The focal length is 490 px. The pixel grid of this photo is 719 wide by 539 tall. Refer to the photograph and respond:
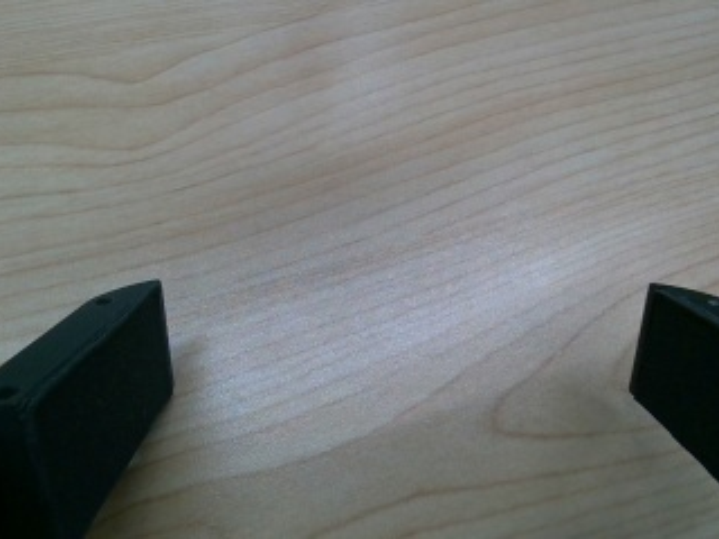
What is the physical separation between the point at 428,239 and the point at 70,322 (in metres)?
0.076

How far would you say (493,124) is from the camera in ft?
0.442

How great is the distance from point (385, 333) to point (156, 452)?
0.051 metres

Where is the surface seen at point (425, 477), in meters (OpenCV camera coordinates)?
(0.013, 0.039, 0.092)

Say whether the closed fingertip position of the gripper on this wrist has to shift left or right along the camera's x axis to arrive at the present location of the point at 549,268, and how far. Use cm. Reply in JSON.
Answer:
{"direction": "right", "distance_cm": 3.6}

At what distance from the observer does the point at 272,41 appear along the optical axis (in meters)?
0.146

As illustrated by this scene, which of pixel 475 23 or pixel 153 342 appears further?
pixel 475 23

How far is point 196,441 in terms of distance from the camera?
93 millimetres

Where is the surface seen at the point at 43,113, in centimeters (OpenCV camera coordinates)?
(-8.4, -4.2, 12.8)

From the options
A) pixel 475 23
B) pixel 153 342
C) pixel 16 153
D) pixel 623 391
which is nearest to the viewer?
pixel 153 342

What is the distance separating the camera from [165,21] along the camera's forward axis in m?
0.148

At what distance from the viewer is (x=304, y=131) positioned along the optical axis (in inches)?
5.12

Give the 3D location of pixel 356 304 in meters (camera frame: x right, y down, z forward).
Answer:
(-0.001, 0.008, 0.108)

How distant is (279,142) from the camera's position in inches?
5.03

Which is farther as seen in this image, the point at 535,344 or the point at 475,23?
the point at 475,23

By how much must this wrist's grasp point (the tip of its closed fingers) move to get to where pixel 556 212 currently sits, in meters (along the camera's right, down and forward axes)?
(0.040, -0.022, 0.008)

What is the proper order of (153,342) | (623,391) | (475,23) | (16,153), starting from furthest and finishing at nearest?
(475,23) → (16,153) → (623,391) → (153,342)

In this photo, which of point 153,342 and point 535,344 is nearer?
point 153,342

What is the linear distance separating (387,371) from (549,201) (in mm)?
61

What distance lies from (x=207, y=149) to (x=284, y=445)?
7.7cm

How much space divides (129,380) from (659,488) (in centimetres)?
9.8

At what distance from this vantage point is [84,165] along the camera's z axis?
0.121 meters

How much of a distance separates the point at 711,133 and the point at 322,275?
0.388 ft

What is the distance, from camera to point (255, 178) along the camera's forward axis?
12.2cm

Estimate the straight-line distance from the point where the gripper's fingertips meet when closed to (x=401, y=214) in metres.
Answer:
0.022

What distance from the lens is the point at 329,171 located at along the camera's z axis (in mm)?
124

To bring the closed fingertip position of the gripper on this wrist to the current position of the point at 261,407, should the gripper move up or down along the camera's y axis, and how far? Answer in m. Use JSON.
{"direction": "down", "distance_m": 0.020}
